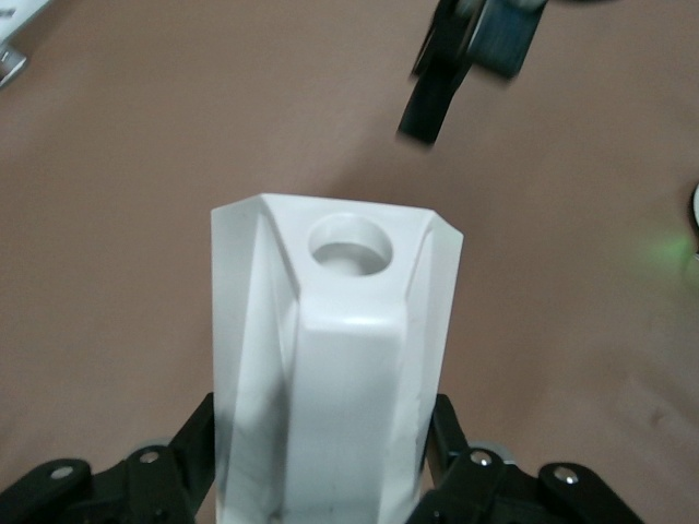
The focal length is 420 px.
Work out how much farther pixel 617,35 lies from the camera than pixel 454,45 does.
Something like 0.430 m.
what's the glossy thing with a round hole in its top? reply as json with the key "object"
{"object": "white angular plastic-looking piece with a round recess"}
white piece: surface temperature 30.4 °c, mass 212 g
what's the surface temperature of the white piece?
the white piece's surface temperature is 30.4 °c.
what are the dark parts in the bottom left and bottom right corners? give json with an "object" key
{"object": "black gripper fingers"}
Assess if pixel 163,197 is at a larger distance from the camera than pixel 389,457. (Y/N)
Y
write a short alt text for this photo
white faceted object between black gripper fingers
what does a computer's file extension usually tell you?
the file's type or format
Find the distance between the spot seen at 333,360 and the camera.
It's 0.103 m away.
